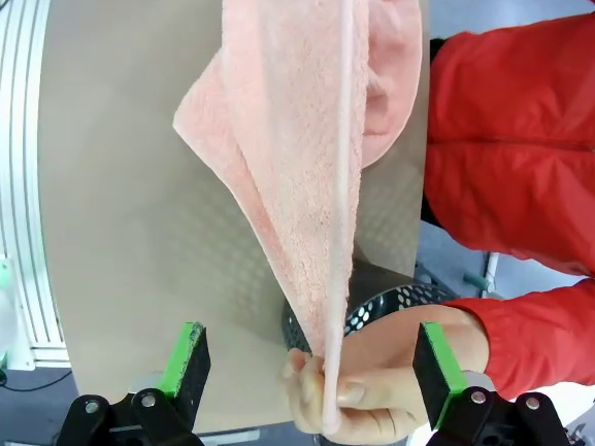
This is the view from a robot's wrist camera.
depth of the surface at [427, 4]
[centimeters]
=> 54.8 cm
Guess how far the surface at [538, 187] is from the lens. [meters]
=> 0.403 m
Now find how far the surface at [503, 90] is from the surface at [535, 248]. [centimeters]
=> 22.6 cm
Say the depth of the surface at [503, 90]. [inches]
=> 17.5 in
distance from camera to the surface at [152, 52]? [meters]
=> 0.445 m
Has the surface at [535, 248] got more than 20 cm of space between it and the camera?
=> Yep
